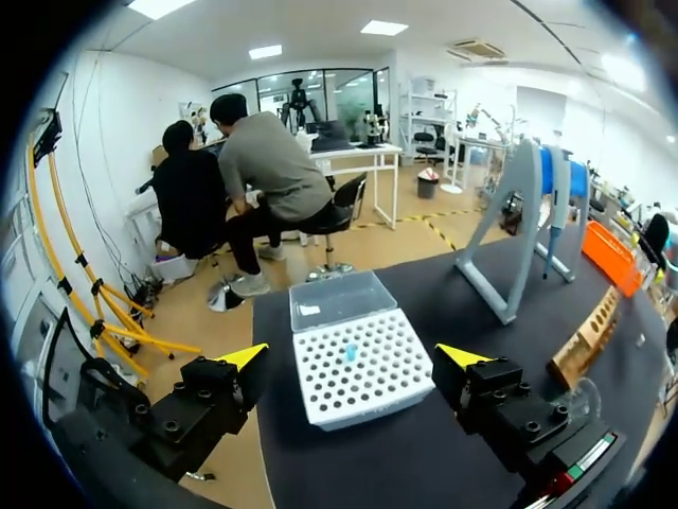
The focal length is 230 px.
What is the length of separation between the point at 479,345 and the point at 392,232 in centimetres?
174.8

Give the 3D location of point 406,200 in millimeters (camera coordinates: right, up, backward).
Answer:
(655, 755, -2506)

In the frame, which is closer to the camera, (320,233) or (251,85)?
(320,233)

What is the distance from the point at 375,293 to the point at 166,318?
175.2 centimetres

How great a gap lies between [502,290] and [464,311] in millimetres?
112

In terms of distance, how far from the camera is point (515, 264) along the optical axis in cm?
41.3

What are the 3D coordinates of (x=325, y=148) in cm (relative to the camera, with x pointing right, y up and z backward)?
(-19.4, 92.3, -160.9)

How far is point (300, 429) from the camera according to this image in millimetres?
204

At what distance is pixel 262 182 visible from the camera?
97.7cm

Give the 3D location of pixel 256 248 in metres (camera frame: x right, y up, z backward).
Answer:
(-0.809, 0.146, -1.833)

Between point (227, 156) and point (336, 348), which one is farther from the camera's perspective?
point (227, 156)

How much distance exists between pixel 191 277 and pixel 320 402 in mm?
2011

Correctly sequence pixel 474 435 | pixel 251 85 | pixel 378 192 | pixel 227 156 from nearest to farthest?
pixel 474 435
pixel 227 156
pixel 378 192
pixel 251 85

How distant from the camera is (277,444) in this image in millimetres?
186

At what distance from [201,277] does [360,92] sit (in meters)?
5.372

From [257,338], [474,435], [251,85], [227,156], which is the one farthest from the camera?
[251,85]

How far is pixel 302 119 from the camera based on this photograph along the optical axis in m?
2.344

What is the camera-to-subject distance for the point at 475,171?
3.761m

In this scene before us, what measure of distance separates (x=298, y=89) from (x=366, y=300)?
2954 millimetres

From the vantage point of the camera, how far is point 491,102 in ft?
11.809

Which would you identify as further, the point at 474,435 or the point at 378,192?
the point at 378,192

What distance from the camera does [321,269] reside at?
1.591m

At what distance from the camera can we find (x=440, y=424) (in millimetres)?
199
